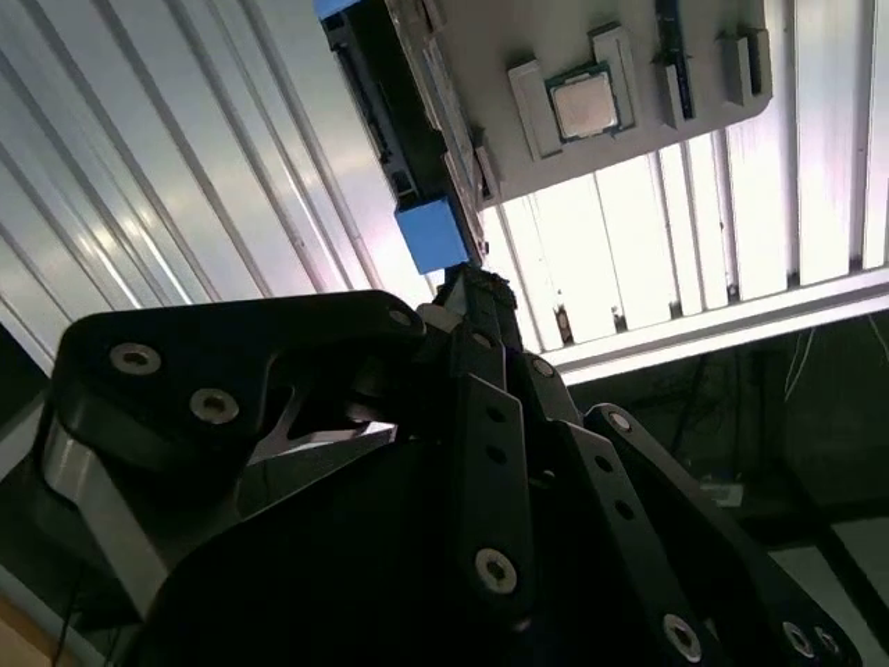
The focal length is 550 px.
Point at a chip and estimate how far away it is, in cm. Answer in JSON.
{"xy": [586, 104], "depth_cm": 31.0}
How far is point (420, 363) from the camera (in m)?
0.116
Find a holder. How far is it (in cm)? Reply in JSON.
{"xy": [570, 34], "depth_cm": 29.9}
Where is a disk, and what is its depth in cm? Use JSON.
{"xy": [434, 234], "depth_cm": 20.4}
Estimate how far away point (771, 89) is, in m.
0.290
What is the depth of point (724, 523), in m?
0.101
